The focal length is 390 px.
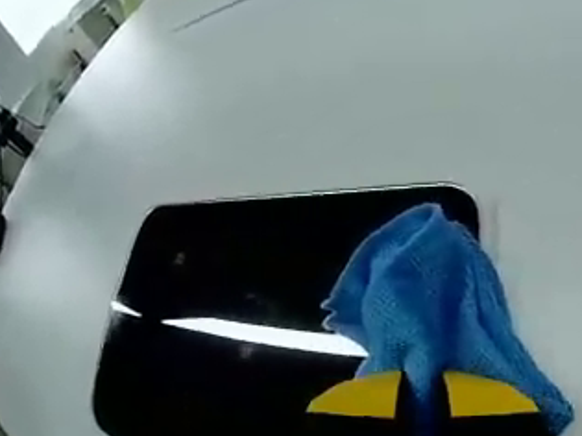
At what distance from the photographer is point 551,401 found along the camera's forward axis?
0.091m

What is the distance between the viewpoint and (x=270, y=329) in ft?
0.567

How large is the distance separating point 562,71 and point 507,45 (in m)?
0.043

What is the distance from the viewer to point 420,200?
0.537 ft

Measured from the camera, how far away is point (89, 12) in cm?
383.0

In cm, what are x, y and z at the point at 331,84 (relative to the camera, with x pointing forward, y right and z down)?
(25.4, 2.5, -9.1)

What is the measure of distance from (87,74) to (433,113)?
0.876 m

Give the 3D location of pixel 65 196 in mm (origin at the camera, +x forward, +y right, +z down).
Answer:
(427, -286, -22)

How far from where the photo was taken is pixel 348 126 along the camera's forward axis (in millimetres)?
222

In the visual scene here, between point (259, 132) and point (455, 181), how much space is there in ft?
0.481

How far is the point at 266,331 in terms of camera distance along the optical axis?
173 mm

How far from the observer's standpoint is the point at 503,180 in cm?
15.3

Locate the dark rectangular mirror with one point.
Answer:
(231, 314)

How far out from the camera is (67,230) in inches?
14.79

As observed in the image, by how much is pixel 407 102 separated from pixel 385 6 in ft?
0.435

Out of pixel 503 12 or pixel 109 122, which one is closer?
pixel 503 12

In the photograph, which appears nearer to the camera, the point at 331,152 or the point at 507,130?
the point at 507,130

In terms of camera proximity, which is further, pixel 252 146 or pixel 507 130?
pixel 252 146
